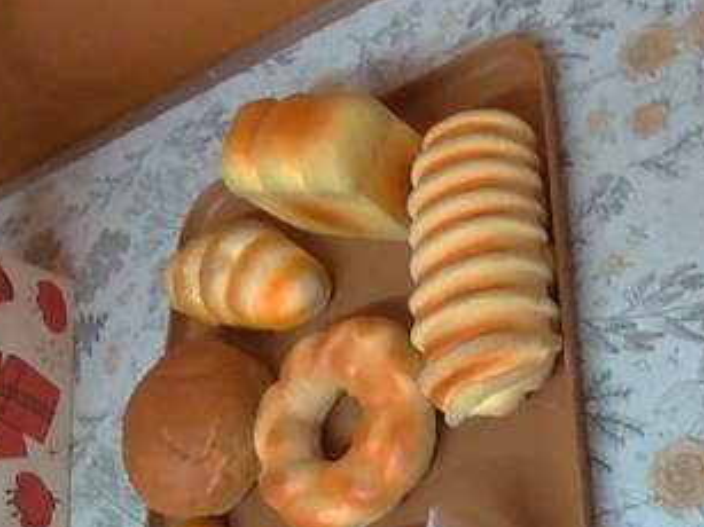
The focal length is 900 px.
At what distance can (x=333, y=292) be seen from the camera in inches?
18.93

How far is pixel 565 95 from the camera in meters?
0.431

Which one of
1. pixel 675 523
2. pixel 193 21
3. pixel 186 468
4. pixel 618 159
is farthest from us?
pixel 193 21

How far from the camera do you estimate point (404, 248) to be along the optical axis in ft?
1.505

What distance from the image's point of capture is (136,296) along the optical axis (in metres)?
0.625

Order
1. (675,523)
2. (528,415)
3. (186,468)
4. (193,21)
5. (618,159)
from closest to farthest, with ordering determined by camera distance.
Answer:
(675,523) → (528,415) → (618,159) → (186,468) → (193,21)

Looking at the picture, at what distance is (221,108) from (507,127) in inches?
11.35

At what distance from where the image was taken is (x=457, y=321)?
365 millimetres

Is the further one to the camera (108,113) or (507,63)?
(108,113)

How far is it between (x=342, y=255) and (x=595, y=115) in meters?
0.154

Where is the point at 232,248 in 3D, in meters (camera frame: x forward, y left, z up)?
(0.500, 0.063, 0.007)

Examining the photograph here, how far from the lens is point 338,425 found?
44.0 centimetres

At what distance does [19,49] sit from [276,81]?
0.231 m

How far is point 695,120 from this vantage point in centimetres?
37.3

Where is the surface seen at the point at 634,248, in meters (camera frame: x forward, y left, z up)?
(0.370, -0.120, 0.007)

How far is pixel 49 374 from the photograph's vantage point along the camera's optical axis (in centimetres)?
62.0

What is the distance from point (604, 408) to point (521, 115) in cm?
16.1

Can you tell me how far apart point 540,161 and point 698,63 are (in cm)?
8.2

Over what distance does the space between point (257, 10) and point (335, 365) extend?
328 millimetres

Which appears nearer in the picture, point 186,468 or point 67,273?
point 186,468

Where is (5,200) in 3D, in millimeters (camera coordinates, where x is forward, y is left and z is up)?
(827, 295, 52)

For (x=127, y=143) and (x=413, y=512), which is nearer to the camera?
(x=413, y=512)

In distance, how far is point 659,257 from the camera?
0.359 metres
